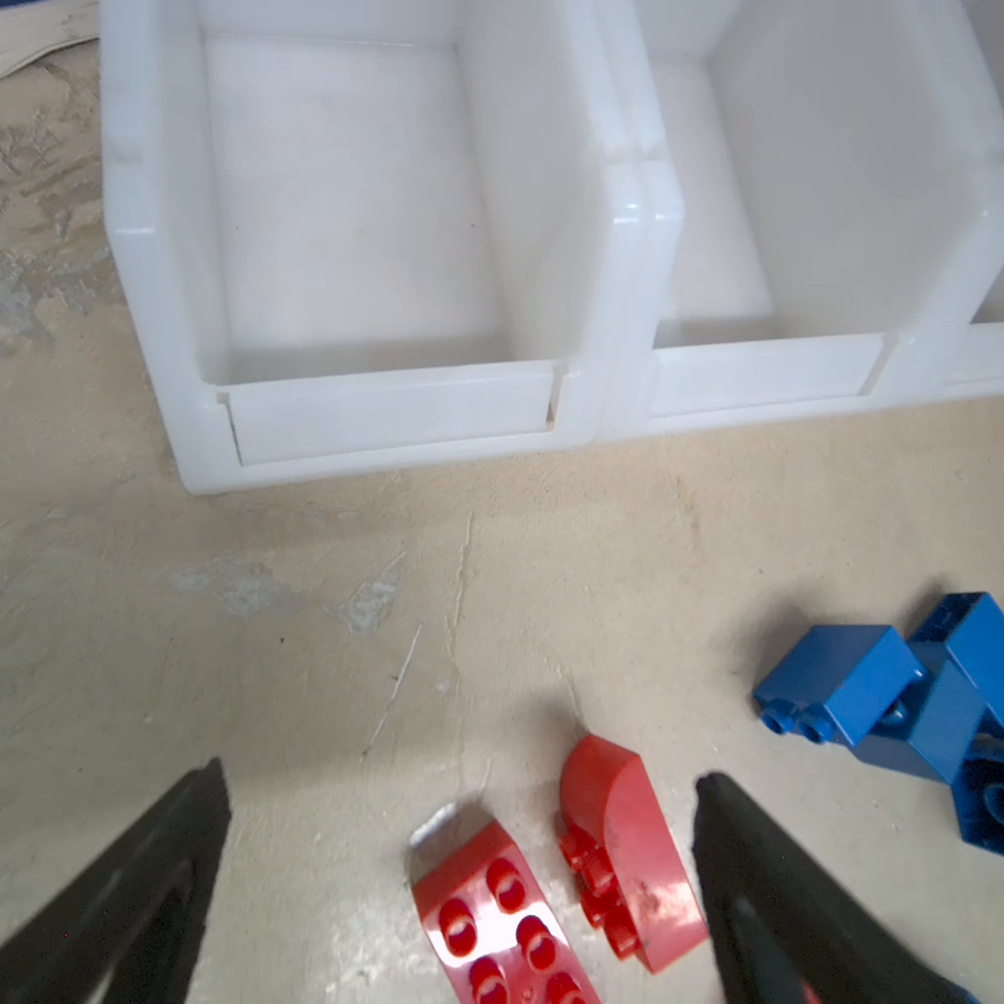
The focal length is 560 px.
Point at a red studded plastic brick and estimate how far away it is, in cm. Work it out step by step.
Location: (498, 939)
Edge pixels: (444, 966), (550, 910)
Apparent size = √((550 - 444)² + (966 - 910)²) = 120 px
Real size ≈ 3.1 cm
Depth = focal length × real size / apparent size = 560 × 3.1 / 120 = 14.5 cm
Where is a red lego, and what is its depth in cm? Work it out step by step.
Location: (620, 852)
Edge pixels: (574, 873), (671, 835)
Apparent size = √((671 - 574)² + (873 - 835)²) = 104 px
Real size ≈ 2.9 cm
Depth = focal length × real size / apparent size = 560 × 2.9 / 104 = 15.6 cm
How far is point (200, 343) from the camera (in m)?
0.139
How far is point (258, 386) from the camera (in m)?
0.143
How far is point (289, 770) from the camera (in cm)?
16.6
